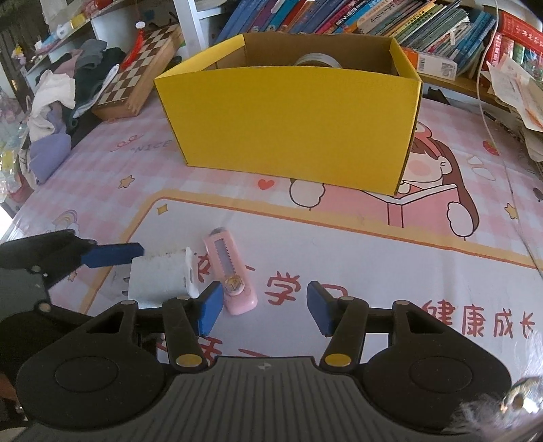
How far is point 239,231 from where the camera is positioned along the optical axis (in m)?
0.22

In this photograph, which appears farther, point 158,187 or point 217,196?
point 158,187

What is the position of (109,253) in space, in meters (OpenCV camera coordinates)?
(-0.121, 0.021, 0.172)

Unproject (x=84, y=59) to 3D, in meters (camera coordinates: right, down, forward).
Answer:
(-0.472, -0.440, 0.429)

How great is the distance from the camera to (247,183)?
0.26m

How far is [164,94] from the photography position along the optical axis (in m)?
0.21

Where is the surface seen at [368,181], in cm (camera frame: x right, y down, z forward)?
(9.8, -4.2, 21.9)

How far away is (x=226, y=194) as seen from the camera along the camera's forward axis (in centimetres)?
25.3

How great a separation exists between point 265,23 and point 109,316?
0.60 m

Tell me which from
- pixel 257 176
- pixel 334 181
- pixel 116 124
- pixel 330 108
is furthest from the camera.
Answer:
pixel 116 124

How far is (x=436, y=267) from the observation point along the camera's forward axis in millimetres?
171

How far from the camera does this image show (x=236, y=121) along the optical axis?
0.711 ft

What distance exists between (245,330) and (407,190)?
0.20 meters

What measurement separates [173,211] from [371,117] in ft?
0.67

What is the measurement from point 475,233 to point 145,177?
38.2cm

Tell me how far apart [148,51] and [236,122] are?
17.87 inches

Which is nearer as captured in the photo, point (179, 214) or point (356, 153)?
point (356, 153)

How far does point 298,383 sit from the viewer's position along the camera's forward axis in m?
0.05

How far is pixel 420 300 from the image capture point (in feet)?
0.52

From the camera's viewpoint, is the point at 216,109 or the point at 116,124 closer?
the point at 216,109

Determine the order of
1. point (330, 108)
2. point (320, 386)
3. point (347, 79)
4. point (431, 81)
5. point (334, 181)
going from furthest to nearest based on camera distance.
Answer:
point (431, 81) → point (334, 181) → point (330, 108) → point (347, 79) → point (320, 386)

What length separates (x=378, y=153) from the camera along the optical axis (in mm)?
192
